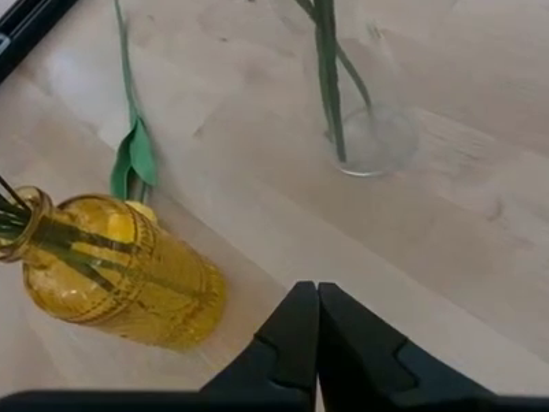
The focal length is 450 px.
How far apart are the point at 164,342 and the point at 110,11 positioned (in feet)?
1.305

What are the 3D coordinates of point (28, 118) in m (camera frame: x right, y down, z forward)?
(-0.255, -0.091, 0.461)

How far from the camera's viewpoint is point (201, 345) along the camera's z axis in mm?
265

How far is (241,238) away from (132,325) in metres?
0.094

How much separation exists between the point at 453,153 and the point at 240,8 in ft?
0.802

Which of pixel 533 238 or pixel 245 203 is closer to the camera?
pixel 533 238

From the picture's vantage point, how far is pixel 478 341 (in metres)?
0.208

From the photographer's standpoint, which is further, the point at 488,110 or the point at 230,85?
the point at 230,85

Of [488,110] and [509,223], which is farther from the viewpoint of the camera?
[488,110]

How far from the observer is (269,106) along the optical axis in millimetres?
332

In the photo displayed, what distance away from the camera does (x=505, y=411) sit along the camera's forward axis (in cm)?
3.4

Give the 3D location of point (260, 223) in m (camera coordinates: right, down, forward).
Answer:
(-0.009, 0.012, 0.288)

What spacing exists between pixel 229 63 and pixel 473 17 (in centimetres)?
18.6

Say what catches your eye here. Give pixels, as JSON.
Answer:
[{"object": "clear glass vase", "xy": [370, 140]}]

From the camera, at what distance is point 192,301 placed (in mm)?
243

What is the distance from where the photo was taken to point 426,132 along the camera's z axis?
10.66 inches

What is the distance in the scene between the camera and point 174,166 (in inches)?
13.51

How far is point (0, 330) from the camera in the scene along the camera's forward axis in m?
0.337
